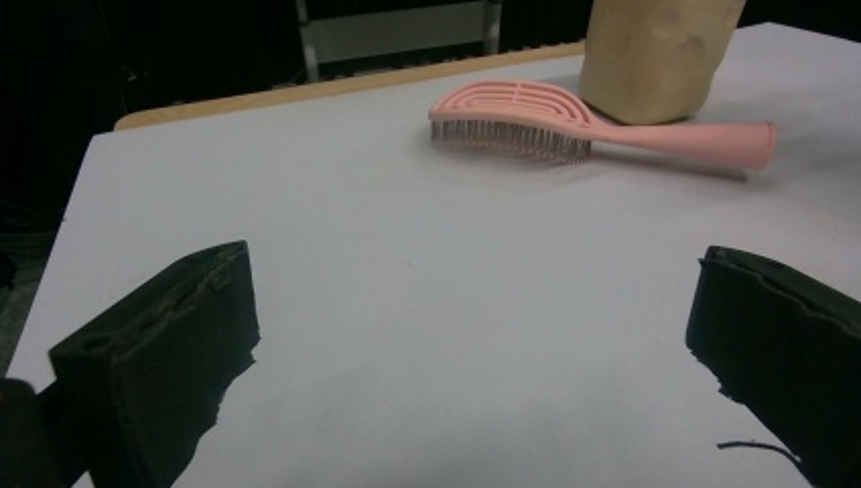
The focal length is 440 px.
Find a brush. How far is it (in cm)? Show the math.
Pixel: (526, 116)
Edge pixels: (436, 105), (770, 154)
Size in pixels = sqrt((770 - 436)**2 + (154 - 105)**2) = 338 px
True size ~ 21.9 cm
Depth = focal length * true size / size in pixels = 440 * 21.9 / 338 = 28.5 cm
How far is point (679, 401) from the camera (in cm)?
17.1
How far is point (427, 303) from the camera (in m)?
0.212
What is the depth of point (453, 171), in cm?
30.5
